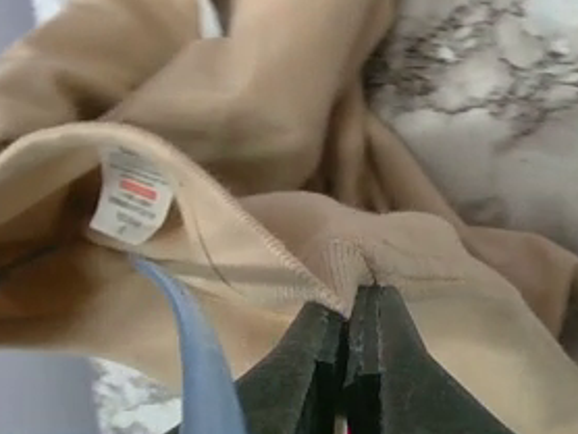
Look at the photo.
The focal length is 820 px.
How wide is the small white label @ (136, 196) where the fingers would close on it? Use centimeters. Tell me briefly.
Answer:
I'd estimate 1.8 centimeters.
